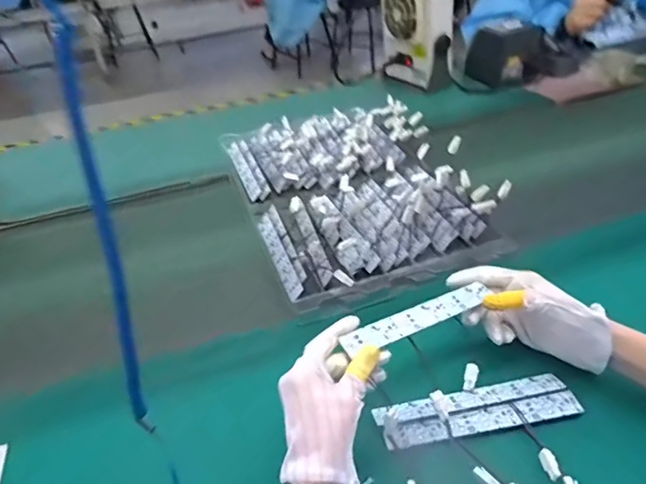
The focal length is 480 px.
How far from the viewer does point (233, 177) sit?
0.876 metres

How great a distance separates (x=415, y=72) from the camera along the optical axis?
1.148 metres

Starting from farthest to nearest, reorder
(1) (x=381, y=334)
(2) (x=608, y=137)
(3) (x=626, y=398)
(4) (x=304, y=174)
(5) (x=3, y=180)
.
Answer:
(2) (x=608, y=137)
(5) (x=3, y=180)
(4) (x=304, y=174)
(3) (x=626, y=398)
(1) (x=381, y=334)

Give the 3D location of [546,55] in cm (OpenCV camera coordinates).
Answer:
(51.7, -43.4, 114.8)

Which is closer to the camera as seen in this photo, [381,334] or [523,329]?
[381,334]

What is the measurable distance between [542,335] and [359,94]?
2.507ft

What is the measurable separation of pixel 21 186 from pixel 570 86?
1.202 metres

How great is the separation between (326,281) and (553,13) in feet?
3.401

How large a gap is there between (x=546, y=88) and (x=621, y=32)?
338mm

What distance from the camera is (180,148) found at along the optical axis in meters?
1.041

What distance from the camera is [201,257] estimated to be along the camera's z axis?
709 mm

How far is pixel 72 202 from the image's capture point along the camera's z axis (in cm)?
91.6

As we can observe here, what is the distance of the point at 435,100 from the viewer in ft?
3.622

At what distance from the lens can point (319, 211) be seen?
74.6 centimetres

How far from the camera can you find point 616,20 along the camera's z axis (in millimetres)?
1299

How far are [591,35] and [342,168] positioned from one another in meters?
0.943

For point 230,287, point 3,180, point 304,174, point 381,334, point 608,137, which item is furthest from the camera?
point 608,137

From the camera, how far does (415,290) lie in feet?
2.014

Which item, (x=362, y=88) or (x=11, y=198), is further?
(x=362, y=88)

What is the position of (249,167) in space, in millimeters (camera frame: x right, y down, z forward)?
(-135, -136, 871)

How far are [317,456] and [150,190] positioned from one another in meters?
0.685

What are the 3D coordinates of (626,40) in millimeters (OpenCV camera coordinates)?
(778, -517, 1278)

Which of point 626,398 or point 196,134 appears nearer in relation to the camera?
point 626,398
